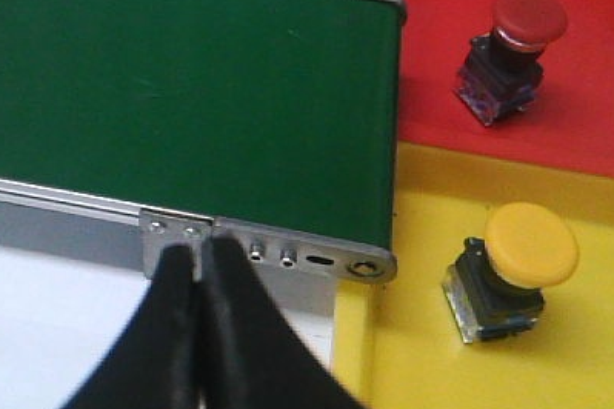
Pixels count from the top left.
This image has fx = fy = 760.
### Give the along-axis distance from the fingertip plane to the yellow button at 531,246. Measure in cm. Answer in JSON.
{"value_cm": 17.8}

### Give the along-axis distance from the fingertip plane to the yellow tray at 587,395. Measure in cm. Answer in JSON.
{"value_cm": 18.5}

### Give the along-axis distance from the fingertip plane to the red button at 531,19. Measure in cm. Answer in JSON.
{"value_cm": 28.7}

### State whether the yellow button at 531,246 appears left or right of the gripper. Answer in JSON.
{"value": "right"}

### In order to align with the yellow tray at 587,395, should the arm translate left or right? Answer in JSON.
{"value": "right"}

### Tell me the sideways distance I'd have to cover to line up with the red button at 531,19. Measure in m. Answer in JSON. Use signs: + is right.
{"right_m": 0.168}

